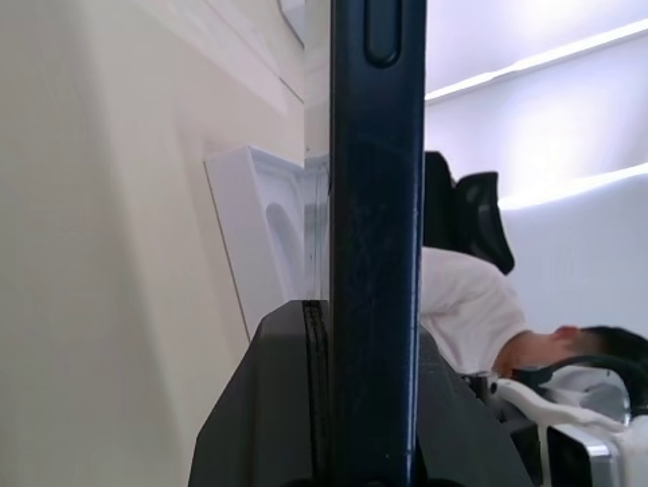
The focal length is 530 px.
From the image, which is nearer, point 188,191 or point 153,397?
point 153,397

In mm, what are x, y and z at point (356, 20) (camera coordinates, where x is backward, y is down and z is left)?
(-60, -25, -4)

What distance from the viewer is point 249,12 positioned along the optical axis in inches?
14.79

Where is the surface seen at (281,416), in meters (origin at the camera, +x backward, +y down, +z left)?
(-0.066, 0.022, 0.005)

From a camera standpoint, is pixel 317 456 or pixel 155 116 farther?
pixel 155 116

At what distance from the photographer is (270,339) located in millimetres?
77

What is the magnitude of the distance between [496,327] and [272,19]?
2.590 ft

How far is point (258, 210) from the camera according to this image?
0.825 ft

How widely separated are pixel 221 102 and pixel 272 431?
0.237 metres

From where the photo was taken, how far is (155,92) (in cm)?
21.0

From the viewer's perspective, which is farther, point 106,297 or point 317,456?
point 106,297

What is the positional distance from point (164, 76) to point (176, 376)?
127 mm

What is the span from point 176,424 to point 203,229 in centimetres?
8.5

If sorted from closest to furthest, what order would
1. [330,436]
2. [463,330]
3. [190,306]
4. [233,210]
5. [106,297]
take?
[330,436] → [106,297] → [190,306] → [233,210] → [463,330]

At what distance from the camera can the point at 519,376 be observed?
0.326m

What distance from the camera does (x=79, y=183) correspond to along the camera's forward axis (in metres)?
0.149

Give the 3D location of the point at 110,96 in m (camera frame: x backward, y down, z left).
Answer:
(-0.178, -0.050, 0.073)

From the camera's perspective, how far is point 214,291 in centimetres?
21.2

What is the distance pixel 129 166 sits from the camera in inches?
6.96

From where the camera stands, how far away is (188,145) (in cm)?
22.5

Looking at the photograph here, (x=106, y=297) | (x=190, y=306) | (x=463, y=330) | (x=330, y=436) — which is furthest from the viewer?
(x=463, y=330)

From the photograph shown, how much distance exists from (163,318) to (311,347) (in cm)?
11.0

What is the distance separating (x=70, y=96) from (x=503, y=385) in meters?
0.264
